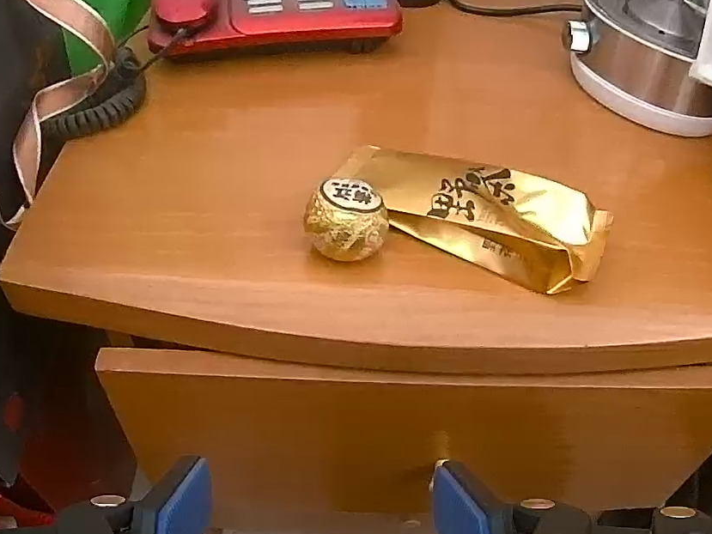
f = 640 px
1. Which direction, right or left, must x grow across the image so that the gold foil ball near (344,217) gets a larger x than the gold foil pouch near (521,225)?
left
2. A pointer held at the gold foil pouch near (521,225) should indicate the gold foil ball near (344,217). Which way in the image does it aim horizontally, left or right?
left
